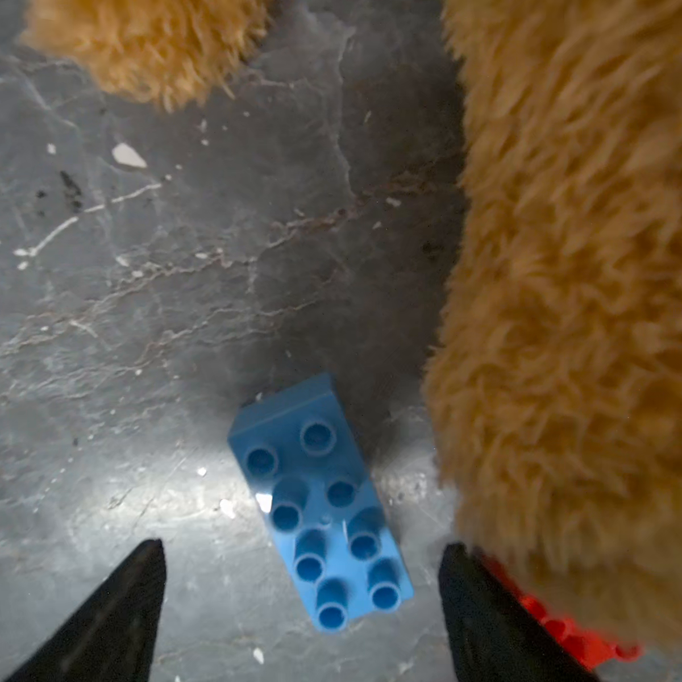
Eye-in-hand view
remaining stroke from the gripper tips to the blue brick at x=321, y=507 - 1 cm.
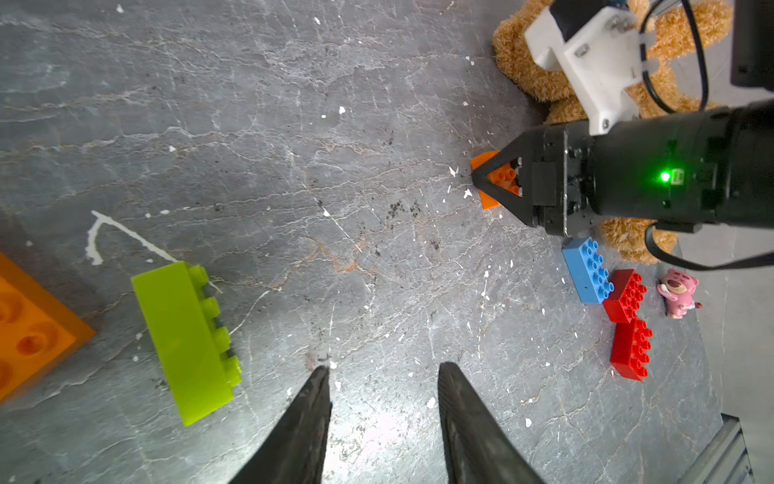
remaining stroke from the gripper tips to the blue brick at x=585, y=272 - 19 cm.
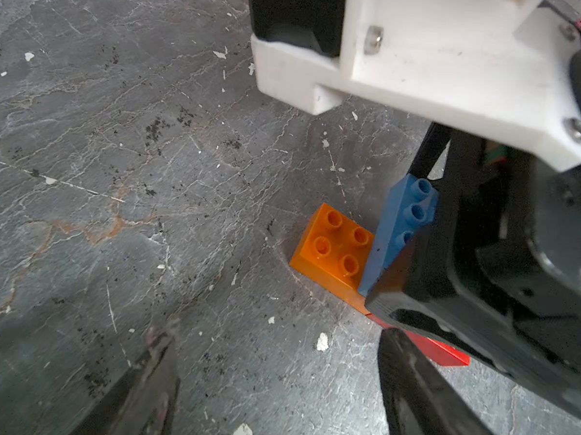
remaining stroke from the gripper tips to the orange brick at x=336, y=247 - 7 cm.
